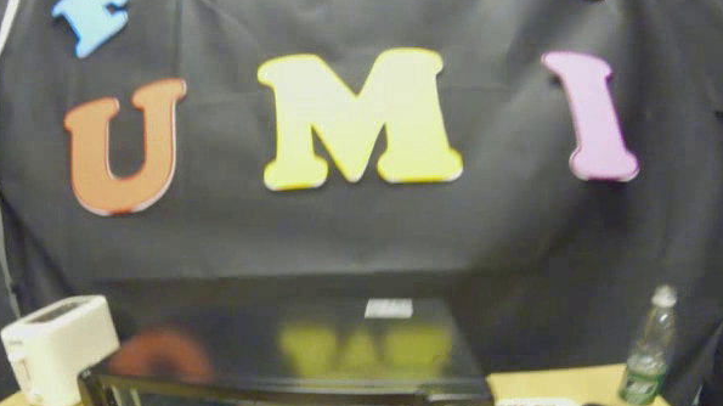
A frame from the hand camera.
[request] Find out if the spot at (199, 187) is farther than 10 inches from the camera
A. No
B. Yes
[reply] B
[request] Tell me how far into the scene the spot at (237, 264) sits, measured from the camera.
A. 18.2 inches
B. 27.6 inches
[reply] B
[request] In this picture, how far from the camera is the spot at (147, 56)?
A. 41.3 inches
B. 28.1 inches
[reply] B
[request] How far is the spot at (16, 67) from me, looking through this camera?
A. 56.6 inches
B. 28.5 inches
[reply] B
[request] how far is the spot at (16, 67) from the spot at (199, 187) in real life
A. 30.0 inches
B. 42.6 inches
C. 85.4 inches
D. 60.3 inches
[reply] A
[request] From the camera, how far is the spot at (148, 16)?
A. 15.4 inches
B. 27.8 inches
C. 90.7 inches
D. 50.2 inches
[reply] B
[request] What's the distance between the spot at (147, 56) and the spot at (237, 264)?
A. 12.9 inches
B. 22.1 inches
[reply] B
